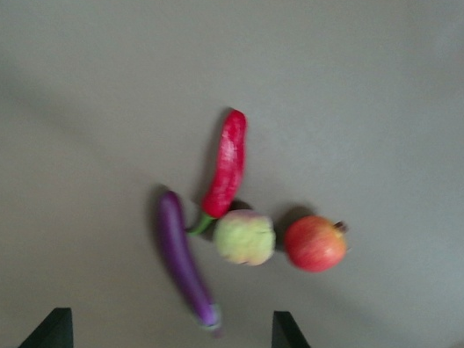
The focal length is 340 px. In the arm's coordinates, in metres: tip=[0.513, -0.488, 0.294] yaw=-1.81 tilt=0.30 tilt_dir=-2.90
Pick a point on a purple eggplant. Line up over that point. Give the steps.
Purple eggplant: at (172, 239)
Going straight down, the gripper lands at: (153, 172)
Gap right in the image ≈ 0.018 m
Gap up in the image ≈ -0.076 m
Image right, in the arm's axes = (cos(yaw), sin(yaw)) = (cos(-1.81), sin(-1.81)) = (-0.237, -0.972)
Image up, in the arm's axes = (-sin(yaw), cos(yaw)) = (0.972, -0.237)
Move = gap right × image right + gap up × image up = 0.018 × (-0.237, -0.972) + (-0.076) × (0.972, -0.237) = (-0.078, 0.001) m
New position = tip + move = (0.513, -0.488) + (-0.078, 0.001) = (0.435, -0.487) m
Distance to move = √((-0.078)² + 0.001²) = 0.078 m
Lined up before moving (within 0.02 m)? 0.078 ≥ 0.02, so no
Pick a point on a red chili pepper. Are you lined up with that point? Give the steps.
Red chili pepper: at (228, 179)
Going straight down, the gripper lands at: (153, 172)
Gap right in the image ≈ 0.090 m
Gap up in the image ≈ -0.005 m
Image right, in the arm's axes = (cos(yaw), sin(yaw)) = (cos(-1.81), sin(-1.81)) = (-0.237, -0.972)
Image up, in the arm's axes = (-sin(yaw), cos(yaw)) = (0.972, -0.237)
Move = gap right × image right + gap up × image up = 0.090 × (-0.237, -0.972) + (-0.005) × (0.972, -0.237) = (-0.026, -0.086) m
New position = tip + move = (0.513, -0.488) + (-0.026, -0.086) = (0.487, -0.574) m
Distance to move = √((-0.026)² + (-0.086)²) = 0.090 m
Lined up (within 0.02 m)? 0.090 ≥ 0.02, so no
